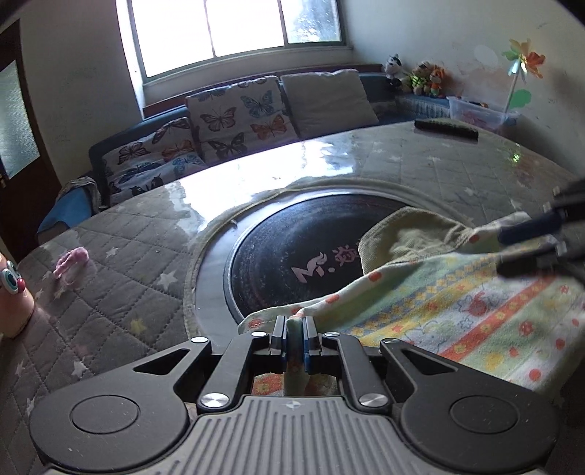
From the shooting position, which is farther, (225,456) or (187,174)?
(187,174)

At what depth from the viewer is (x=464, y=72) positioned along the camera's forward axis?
1293mm

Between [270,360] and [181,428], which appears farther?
[270,360]

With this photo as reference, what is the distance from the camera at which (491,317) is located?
145mm

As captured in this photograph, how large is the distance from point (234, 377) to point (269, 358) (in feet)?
0.100

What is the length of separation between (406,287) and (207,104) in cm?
168.9

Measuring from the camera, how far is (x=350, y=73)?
5.296 feet

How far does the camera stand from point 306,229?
0.296 meters

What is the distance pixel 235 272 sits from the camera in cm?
25.8

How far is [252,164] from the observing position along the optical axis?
46.8 cm

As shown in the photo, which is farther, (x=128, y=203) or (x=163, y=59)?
(x=163, y=59)

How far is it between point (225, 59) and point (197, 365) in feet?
8.703

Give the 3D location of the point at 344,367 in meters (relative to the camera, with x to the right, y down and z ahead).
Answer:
(0.016, 0.036, 0.082)

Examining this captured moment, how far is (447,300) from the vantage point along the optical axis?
0.535 feet

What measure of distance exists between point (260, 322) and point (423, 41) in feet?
7.780

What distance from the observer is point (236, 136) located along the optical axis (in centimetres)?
152.5

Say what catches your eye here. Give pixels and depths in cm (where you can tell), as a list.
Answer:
- cloth [456, 314]: 15.3 cm
- dark blue sofa [98, 157]: 133.4 cm
- bright window [238, 33]

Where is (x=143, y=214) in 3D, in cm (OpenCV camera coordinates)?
(-24.7, -6.8, 38.9)
